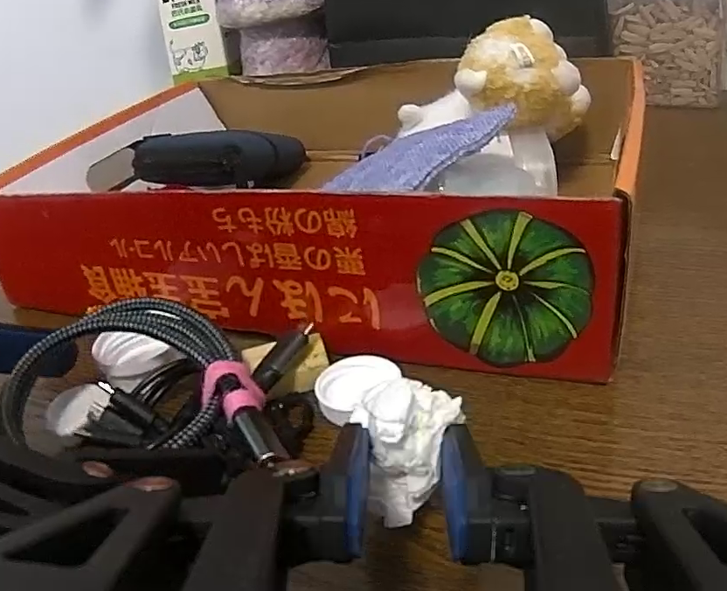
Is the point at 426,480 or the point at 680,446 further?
the point at 680,446

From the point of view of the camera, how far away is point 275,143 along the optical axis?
1.368ft

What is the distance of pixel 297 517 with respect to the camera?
9.3cm

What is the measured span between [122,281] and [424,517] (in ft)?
0.592

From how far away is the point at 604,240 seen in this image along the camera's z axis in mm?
188

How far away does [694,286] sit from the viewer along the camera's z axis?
0.860 ft

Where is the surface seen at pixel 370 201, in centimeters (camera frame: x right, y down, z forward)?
(0.2, -3.1, 21.1)

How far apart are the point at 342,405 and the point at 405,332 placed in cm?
7.7

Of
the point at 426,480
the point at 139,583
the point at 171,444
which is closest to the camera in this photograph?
the point at 139,583

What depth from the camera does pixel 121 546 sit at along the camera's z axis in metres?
0.070

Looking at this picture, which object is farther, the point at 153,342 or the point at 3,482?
the point at 153,342

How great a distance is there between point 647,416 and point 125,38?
0.891m

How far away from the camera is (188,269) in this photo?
0.862 feet

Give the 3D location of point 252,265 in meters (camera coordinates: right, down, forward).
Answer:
(-0.042, -0.011, 0.247)

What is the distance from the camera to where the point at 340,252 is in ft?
0.746

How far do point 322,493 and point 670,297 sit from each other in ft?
0.696

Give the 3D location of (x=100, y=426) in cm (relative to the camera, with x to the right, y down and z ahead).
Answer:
(-9.7, 4.8, 22.1)

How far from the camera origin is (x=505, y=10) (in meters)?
0.518

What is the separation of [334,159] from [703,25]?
328 mm

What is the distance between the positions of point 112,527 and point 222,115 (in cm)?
45.4

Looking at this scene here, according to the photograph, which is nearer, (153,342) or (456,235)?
(456,235)

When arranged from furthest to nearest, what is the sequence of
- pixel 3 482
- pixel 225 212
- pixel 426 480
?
1. pixel 225 212
2. pixel 426 480
3. pixel 3 482

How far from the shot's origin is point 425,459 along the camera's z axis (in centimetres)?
14.5
